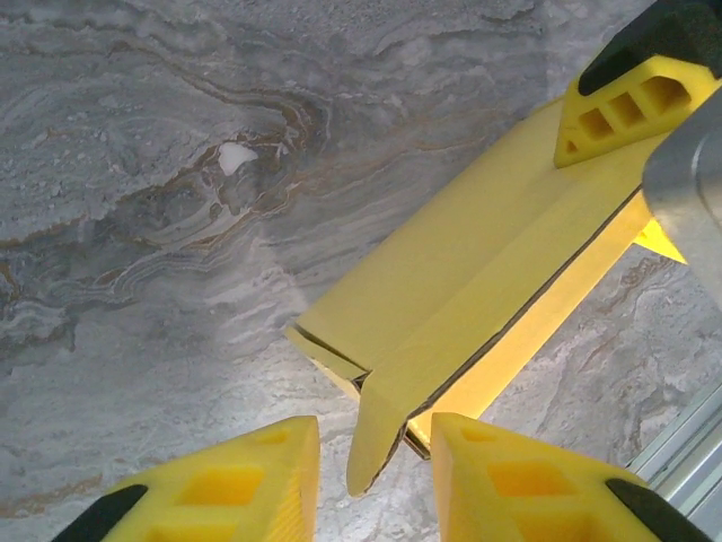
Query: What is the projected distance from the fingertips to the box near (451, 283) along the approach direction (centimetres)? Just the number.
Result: 4.8
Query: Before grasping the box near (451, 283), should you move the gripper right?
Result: yes
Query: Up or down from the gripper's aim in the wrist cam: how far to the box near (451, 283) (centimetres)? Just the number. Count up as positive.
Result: 1.2
